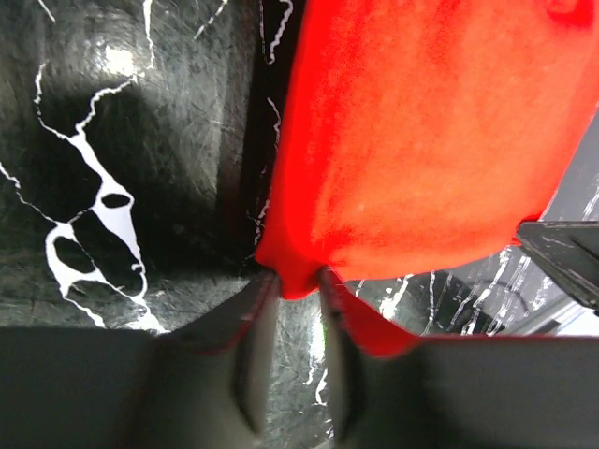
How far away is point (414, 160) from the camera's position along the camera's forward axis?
0.155m

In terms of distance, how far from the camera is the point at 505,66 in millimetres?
165

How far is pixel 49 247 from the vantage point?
9.9cm

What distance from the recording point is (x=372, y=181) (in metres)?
0.145

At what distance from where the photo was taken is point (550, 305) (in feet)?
1.595

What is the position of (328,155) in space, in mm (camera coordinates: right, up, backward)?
(9, 25, -125)

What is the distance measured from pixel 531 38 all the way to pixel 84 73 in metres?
0.184

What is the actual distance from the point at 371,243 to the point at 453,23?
0.296ft

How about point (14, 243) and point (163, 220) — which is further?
point (163, 220)

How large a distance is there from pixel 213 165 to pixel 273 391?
0.130 meters

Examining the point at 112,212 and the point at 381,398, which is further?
the point at 112,212

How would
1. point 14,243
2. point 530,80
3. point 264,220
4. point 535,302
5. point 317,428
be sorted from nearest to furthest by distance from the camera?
1. point 14,243
2. point 264,220
3. point 530,80
4. point 317,428
5. point 535,302

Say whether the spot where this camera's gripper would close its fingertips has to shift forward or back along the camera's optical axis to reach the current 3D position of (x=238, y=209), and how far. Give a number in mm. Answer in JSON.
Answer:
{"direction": "back", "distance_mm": 20}

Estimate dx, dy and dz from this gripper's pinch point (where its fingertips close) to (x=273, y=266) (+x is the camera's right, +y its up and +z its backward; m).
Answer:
(-0.008, 0.005, 0.011)

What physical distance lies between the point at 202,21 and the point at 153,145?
3.6 centimetres

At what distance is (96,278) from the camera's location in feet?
0.361

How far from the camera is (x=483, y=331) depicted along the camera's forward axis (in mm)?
361

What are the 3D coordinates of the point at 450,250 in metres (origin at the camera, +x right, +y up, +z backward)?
(0.088, -0.013, -0.214)

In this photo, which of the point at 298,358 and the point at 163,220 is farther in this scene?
the point at 298,358

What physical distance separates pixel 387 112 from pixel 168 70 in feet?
0.253

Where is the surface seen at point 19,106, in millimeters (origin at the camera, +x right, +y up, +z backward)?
(-64, 28, -83)

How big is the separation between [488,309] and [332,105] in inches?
11.73

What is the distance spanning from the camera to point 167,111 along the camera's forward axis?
10.2 centimetres

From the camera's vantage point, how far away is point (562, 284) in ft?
0.892

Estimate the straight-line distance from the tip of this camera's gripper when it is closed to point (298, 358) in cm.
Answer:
6.5

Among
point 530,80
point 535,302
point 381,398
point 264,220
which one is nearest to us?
point 381,398

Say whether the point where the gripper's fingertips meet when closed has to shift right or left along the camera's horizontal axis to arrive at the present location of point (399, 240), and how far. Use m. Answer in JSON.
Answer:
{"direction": "right", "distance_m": 0.049}
